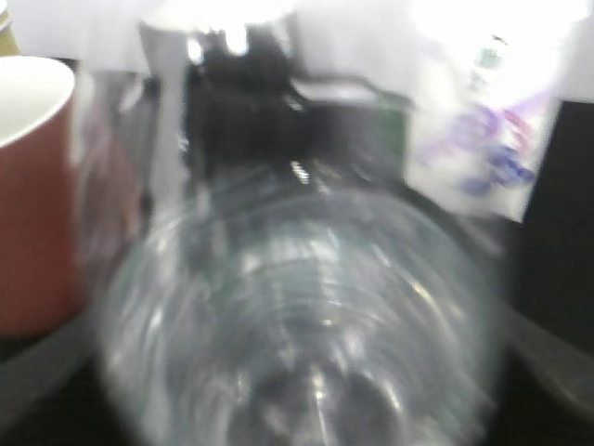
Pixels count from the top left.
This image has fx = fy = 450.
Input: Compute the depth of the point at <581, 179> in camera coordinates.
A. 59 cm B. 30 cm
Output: B
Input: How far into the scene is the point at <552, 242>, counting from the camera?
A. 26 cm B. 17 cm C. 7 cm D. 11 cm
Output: A
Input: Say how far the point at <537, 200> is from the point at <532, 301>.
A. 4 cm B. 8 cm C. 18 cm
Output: B
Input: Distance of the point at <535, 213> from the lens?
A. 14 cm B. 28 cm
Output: B
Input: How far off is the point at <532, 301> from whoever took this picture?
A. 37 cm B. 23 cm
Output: B
